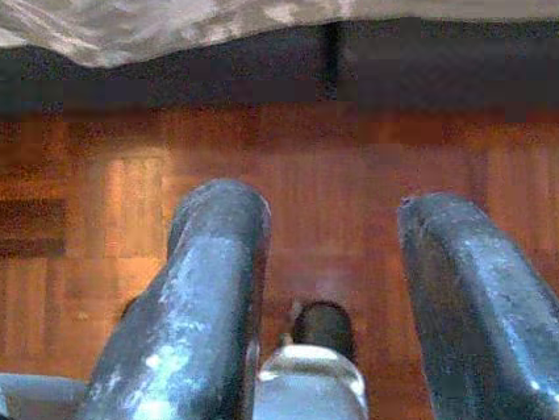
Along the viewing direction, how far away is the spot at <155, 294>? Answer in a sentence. The camera sees the spot at <155, 294> at a depth of 65mm.
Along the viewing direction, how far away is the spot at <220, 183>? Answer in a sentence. The camera sees the spot at <220, 183> at a depth of 97mm.
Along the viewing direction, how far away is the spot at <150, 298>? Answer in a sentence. The camera sees the spot at <150, 298> at a depth of 65mm.
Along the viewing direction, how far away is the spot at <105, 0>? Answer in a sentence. The camera sees the spot at <105, 0> at a depth of 363mm.
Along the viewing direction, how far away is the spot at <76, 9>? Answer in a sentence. The camera sees the spot at <76, 9> at a depth of 371mm.
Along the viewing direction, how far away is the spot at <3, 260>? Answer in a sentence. The camera sees the spot at <3, 260> at a depth of 745mm.
